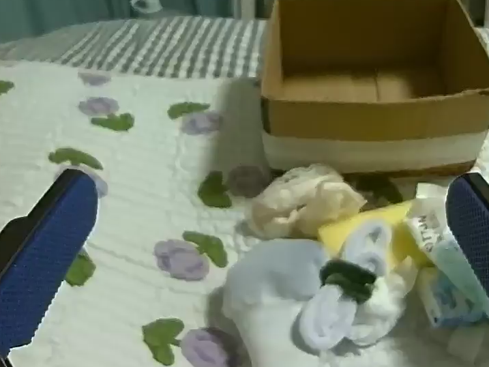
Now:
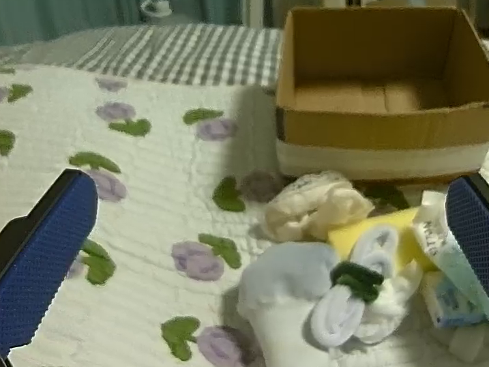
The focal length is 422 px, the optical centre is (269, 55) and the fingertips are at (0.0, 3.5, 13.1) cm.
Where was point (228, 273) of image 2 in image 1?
[213, 272]
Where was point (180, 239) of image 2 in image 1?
[163, 237]
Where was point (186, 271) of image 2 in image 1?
[170, 271]
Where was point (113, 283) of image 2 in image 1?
[92, 284]
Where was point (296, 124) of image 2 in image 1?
[282, 114]
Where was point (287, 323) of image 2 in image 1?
[275, 325]
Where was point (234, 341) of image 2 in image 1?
[220, 344]
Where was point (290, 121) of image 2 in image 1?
[275, 112]
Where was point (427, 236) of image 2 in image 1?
[422, 231]
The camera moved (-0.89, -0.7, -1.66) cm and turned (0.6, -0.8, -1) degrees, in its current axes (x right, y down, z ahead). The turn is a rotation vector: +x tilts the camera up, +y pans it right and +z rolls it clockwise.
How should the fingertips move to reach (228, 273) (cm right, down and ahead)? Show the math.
Match in image 1: (213, 272)
Lens distortion: too large to triangulate
Depth by eye ~ 32.8 cm
Right of the camera ~ -3.6 cm
Down from the camera ~ 18.8 cm
Offset = (right, down, depth) - fingertips = (-3.6, 18.8, 32.8) - (0.0, 3.5, 13.1) = (-3.6, 15.3, 19.7) cm
Between the fingers? no
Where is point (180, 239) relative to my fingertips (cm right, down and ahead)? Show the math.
Match in image 1: (163, 237)
Lens distortion: too large to triangulate
Depth by eye ~ 34.7 cm
Right of the camera ~ -8.0 cm
Down from the camera ~ 16.5 cm
Offset = (right, down, depth) - fingertips = (-8.0, 16.5, 34.7) - (0.0, 3.5, 13.1) = (-8.0, 13.0, 21.6) cm
Between the fingers? no
